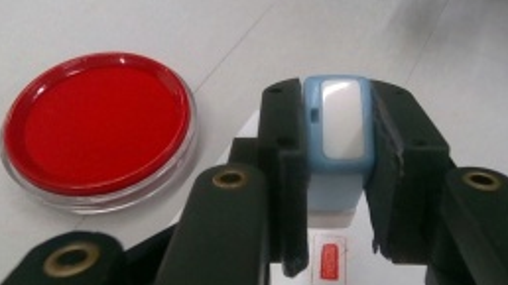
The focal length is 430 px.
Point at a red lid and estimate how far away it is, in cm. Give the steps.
Location: (99, 116)
Edges: (5, 137), (192, 111)
Apparent size = sqrt((192 - 5)^2 + (137 - 111)^2) = 189 px
True size ≈ 7.5 cm
Depth = focal length * true size / apparent size = 430 * 7.5 / 189 = 17.1 cm
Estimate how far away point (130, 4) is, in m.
0.245
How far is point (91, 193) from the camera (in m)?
0.163
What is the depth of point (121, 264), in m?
0.063
